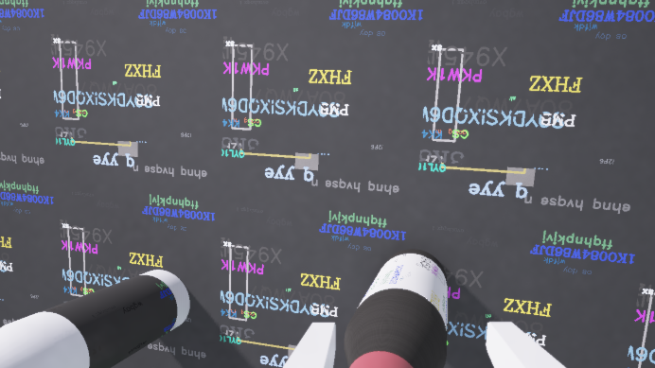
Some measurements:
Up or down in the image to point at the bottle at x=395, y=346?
down
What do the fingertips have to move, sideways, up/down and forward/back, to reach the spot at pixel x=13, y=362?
19.5 centimeters to the left / 6.8 centimeters down / 9.4 centimeters forward
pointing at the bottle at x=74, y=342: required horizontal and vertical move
18.2 centimeters to the left / 7.1 centimeters down
